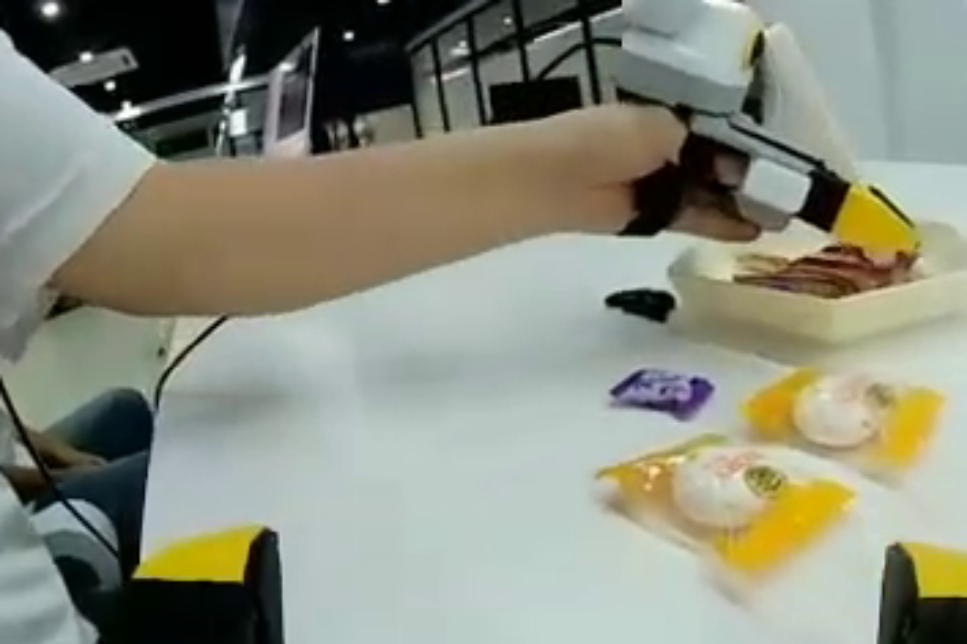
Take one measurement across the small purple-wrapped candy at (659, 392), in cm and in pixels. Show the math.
Physical size ≈ 4.0 cm
Opposite edges: (621, 386), (705, 400)
Size in pixels = √((705 − 621)² + (400 − 386)²) = 85 px
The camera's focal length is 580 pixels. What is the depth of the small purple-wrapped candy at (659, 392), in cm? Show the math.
Depth = focal length × physical size / size in pixels = 580 × 4.0 / 85 = 27.3 cm
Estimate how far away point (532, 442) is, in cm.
24.2
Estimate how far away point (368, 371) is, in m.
0.348
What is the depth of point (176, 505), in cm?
20.9
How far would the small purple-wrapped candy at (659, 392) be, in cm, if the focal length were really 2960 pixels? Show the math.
Depth = focal length × physical size / size in pixels = 2960 × 4.0 / 85 = 139.3 cm
